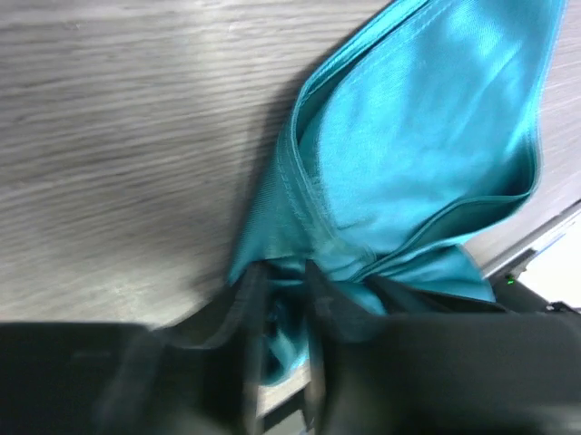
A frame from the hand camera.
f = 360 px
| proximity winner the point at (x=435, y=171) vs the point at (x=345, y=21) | The point at (x=345, y=21). |
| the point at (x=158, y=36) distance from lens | 0.083 metres. |
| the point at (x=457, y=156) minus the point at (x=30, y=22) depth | 0.134 metres. |
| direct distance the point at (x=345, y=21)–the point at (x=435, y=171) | 0.114 metres. |
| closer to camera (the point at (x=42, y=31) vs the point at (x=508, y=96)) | The point at (x=42, y=31). |
